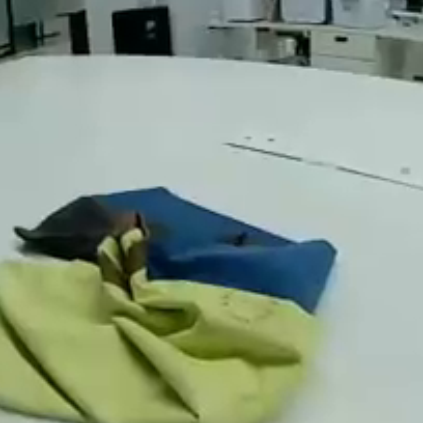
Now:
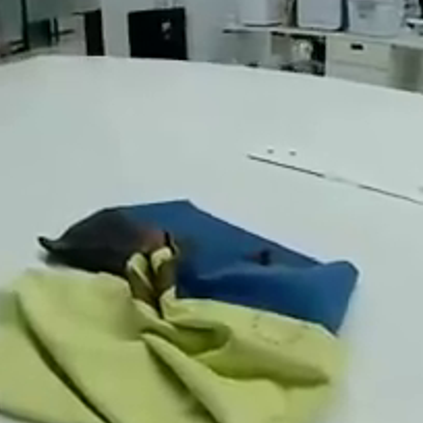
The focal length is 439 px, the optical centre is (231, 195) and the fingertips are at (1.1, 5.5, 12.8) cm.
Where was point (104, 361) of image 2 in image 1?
[76, 347]
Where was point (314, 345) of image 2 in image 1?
[285, 321]
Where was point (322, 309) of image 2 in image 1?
[296, 287]
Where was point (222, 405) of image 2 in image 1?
[190, 386]
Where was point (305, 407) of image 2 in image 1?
[277, 386]
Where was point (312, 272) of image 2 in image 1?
[285, 251]
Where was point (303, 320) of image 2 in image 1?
[274, 296]
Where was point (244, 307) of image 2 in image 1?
[214, 286]
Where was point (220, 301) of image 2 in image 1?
[191, 281]
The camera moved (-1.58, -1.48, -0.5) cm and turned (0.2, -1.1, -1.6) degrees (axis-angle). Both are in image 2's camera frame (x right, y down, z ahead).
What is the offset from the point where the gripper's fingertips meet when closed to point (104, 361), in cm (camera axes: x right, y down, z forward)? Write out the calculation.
In image 1: (76, 347)
Lens distortion: too large to triangulate
Depth by eye ~ 27.8 cm
Right of the camera ~ -8.7 cm
Down from the camera ~ 11.5 cm
From the fingertips = (right, down, depth) - fingertips = (-8.7, 11.5, 27.8) - (1.1, 5.5, 12.8) = (-9.8, 6.0, 15.0) cm
If I closed now, would that point be between the fingertips? no
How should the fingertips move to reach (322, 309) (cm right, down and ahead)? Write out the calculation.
In image 1: (296, 287)
Lens distortion: too large to triangulate
Depth by eye ~ 30.4 cm
Right of the camera ~ 6.6 cm
Down from the camera ~ 8.3 cm
From the fingertips = (right, down, depth) - fingertips = (6.6, 8.3, 30.4) - (1.1, 5.5, 12.8) = (5.5, 2.8, 17.6) cm
If I closed now, would that point be between the fingertips? no
